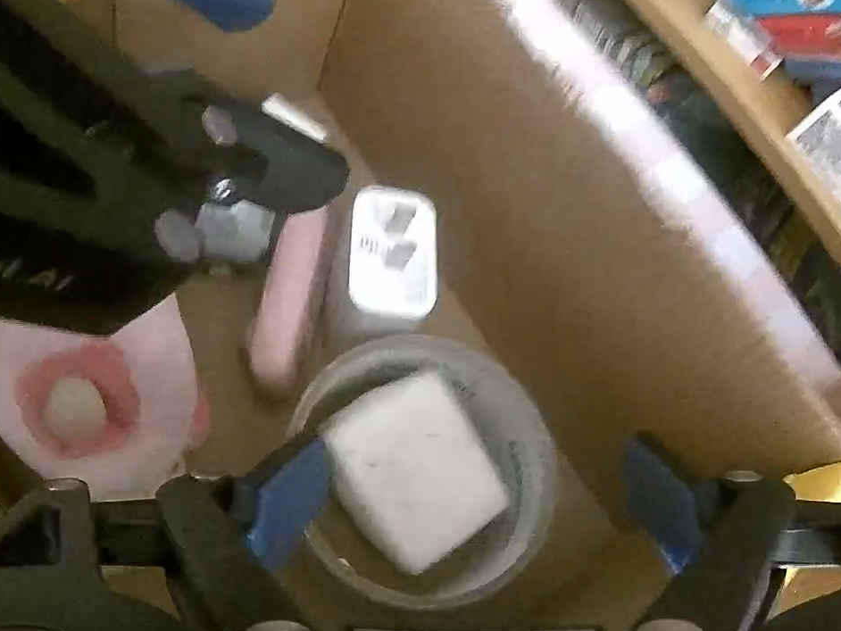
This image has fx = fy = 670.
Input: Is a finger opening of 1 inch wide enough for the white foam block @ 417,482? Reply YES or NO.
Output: NO
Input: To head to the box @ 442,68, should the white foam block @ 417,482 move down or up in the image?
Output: Up
